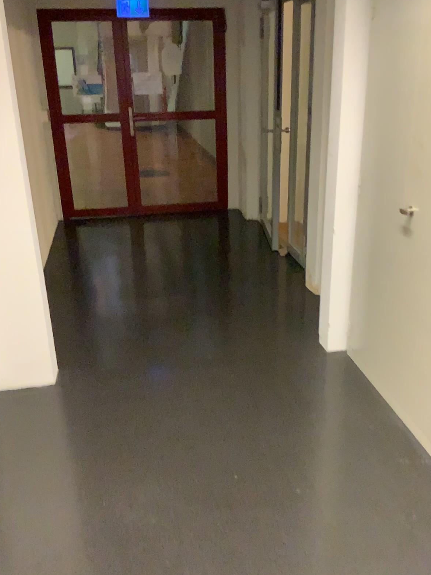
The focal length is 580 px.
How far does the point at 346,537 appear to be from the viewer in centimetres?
201

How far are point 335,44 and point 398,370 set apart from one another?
5.13 ft

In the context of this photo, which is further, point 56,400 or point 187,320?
point 187,320

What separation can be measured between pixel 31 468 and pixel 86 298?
191 cm

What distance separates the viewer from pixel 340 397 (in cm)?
285

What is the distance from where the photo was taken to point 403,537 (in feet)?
6.55

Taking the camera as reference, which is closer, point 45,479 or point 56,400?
point 45,479

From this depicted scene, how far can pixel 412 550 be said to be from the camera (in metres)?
1.94

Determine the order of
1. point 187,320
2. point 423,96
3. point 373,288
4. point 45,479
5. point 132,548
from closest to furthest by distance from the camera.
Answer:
point 132,548, point 423,96, point 45,479, point 373,288, point 187,320

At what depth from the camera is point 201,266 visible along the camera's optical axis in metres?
4.80

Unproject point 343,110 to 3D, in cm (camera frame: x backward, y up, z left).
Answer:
(-283, 87, -63)

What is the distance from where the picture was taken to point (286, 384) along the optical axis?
301cm

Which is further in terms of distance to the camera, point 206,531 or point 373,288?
point 373,288

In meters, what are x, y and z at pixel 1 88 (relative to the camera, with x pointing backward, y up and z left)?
(-2.57, 0.87, 0.93)

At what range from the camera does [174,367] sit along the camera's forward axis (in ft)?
10.5

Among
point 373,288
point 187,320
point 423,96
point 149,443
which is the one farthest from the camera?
point 187,320

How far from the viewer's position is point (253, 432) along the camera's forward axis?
8.54ft

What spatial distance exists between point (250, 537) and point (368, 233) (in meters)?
1.54

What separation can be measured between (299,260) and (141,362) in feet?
6.74

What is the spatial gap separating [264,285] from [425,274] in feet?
7.01

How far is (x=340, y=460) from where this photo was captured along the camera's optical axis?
240 centimetres

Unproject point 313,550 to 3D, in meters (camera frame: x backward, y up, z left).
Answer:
(-1.96, -0.90, -0.33)

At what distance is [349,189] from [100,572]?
2.04 meters
